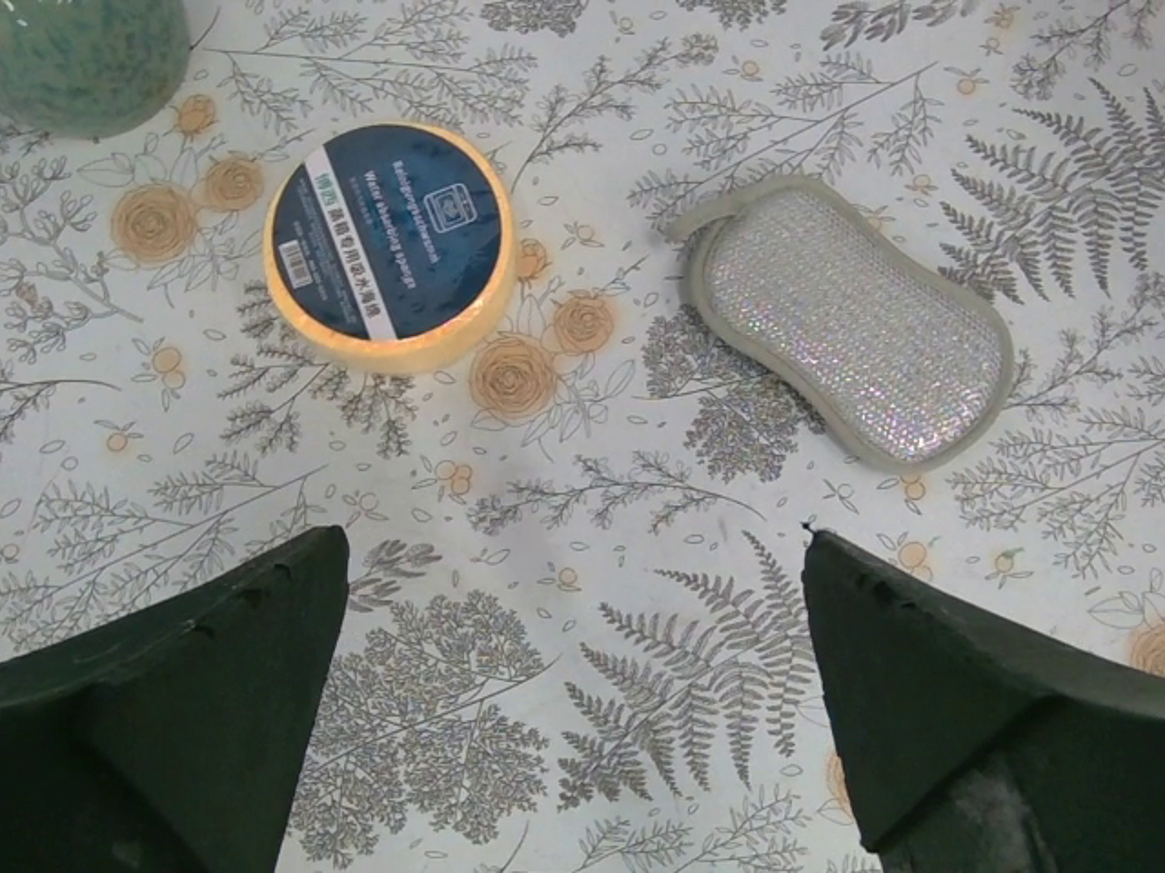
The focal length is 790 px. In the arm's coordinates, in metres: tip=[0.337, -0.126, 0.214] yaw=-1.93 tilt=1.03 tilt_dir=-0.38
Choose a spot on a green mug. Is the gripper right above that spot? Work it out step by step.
Green mug: pixel (70, 64)
Where the gripper would land: (559, 555)
Gap right in the image ~ -0.197 m
Gap up in the image ~ 0.193 m
Image right, in the arm's axes = (cos(yaw), sin(yaw)) = (cos(-1.93), sin(-1.93)) = (-0.352, -0.936)
Image up, in the arm's axes = (-sin(yaw), cos(yaw)) = (0.936, -0.352)
Move = gap right * image right + gap up * image up = -0.197 * (-0.352, -0.936) + 0.193 * (0.936, -0.352) = (0.250, 0.116) m
Target = tip + move = (0.337, -0.126) + (0.250, 0.116) = (0.587, -0.010) m
Length of the move = sqrt(0.250**2 + 0.116**2) = 0.276 m
Lined up (within 0.02 m)? 0.276 >= 0.02, so no
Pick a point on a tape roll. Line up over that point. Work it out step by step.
Tape roll: pixel (386, 246)
Where the gripper would land: (559, 555)
Gap right in the image ~ -0.073 m
Gap up in the image ~ 0.126 m
Image right, in the arm's axes = (cos(yaw), sin(yaw)) = (cos(-1.93), sin(-1.93)) = (-0.352, -0.936)
Image up, in the arm's axes = (-sin(yaw), cos(yaw)) = (0.936, -0.352)
Move = gap right * image right + gap up * image up = -0.073 * (-0.352, -0.936) + 0.126 * (0.936, -0.352) = (0.144, 0.024) m
Target = tip + move = (0.337, -0.126) + (0.144, 0.024) = (0.481, -0.102) m
Length of the move = sqrt(0.144**2 + 0.024**2) = 0.146 m
Already lined up (within 0.02 m)? 0.146 >= 0.02, so no
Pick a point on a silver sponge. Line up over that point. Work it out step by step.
Silver sponge: pixel (885, 341)
Where the gripper would land: (559, 555)
Gap right in the image ~ 0.145 m
Gap up in the image ~ 0.095 m
Image right, in the arm's axes = (cos(yaw), sin(yaw)) = (cos(-1.93), sin(-1.93)) = (-0.352, -0.936)
Image up, in the arm's axes = (-sin(yaw), cos(yaw)) = (0.936, -0.352)
Move = gap right * image right + gap up * image up = 0.145 * (-0.352, -0.936) + 0.095 * (0.936, -0.352) = (0.038, -0.169) m
Target = tip + move = (0.337, -0.126) + (0.038, -0.169) = (0.375, -0.295) m
Length of the move = sqrt(0.038**2 + (-0.169)**2) = 0.173 m
Already lined up (within 0.02 m)? 0.173 >= 0.02, so no
